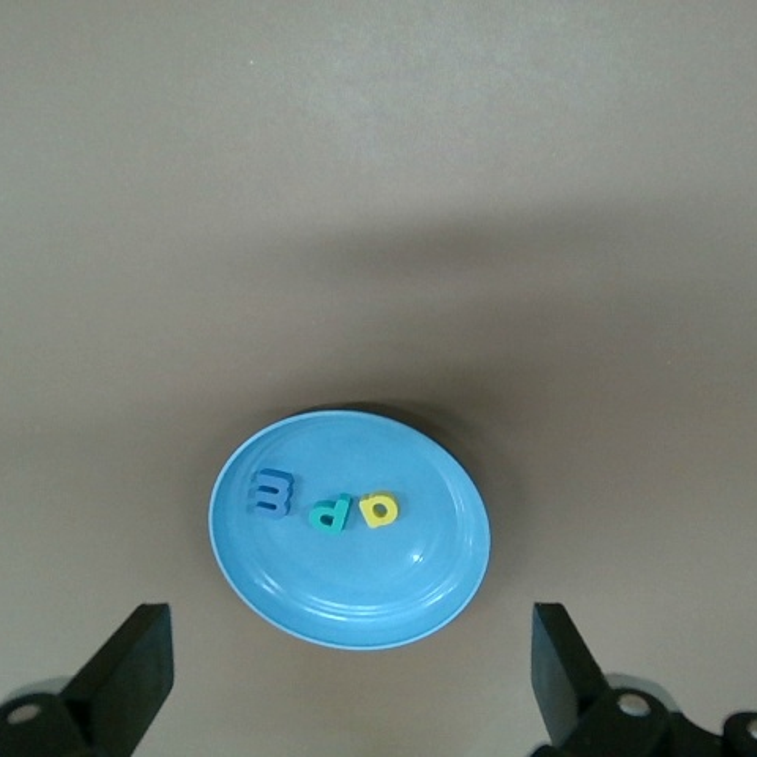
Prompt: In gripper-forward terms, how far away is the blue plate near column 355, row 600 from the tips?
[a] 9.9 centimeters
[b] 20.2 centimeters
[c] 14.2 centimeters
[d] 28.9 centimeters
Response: d

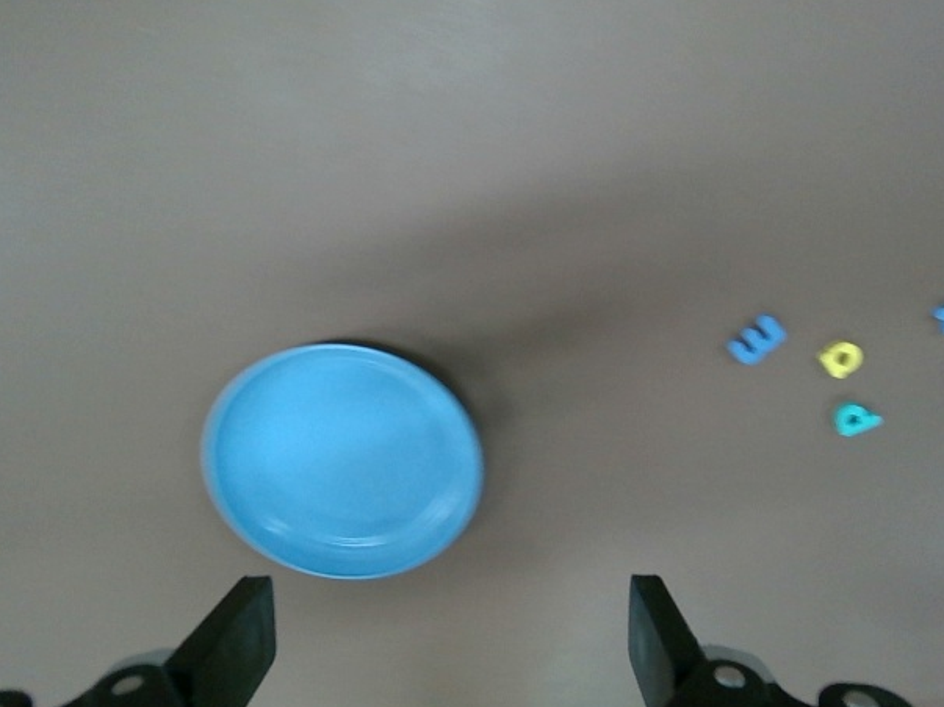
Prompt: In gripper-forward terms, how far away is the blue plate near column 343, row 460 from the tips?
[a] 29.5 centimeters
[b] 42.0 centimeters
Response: a

